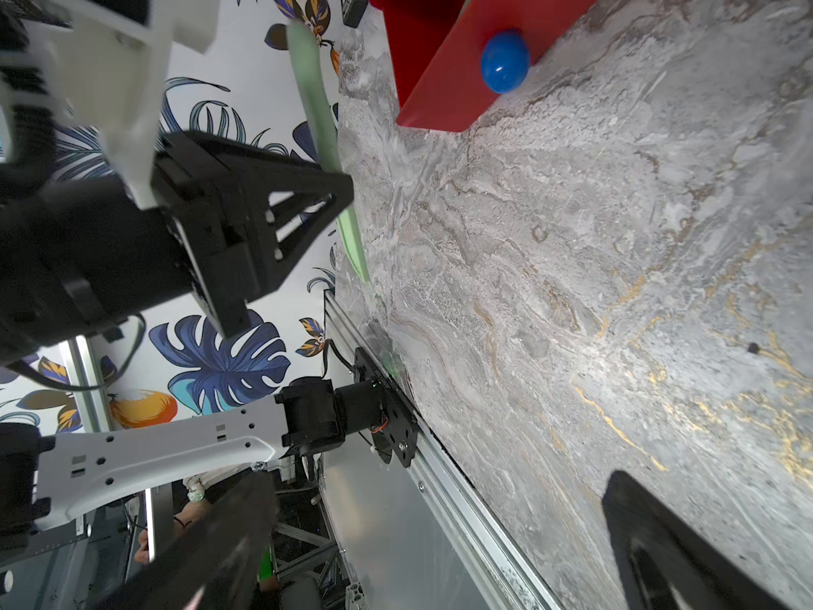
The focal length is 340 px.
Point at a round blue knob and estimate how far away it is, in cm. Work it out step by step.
Location: (504, 64)
Edges: (481, 62), (529, 62)
Size in the image = 529 - 481 = 48 px
True size ≈ 2.9 cm
Distance = focal length · true size / size in the image = 340 · 2.9 / 48 = 20.5 cm
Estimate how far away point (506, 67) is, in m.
0.206
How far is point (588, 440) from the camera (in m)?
0.230
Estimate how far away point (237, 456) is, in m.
0.372
